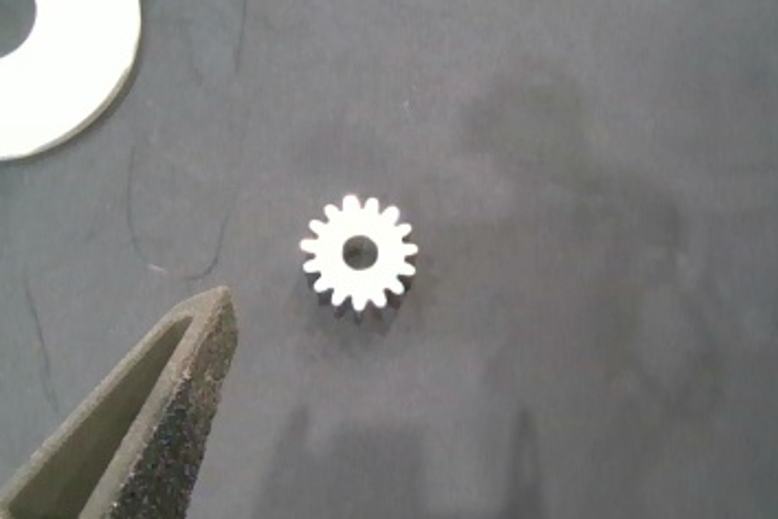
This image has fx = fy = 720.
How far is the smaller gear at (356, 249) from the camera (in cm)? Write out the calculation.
Actual size ≈ 4.7 cm
Edge pixels: (325, 207), (391, 295)
Size in pixels = √((391 − 325)² + (295 − 207)²) = 110 px
Distance = focal length × actual size ÷ size in pixels = 720 × 4.7 ÷ 110 = 30.8 cm
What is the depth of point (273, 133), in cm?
33.7
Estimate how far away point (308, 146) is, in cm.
33.8
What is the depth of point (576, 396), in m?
0.340
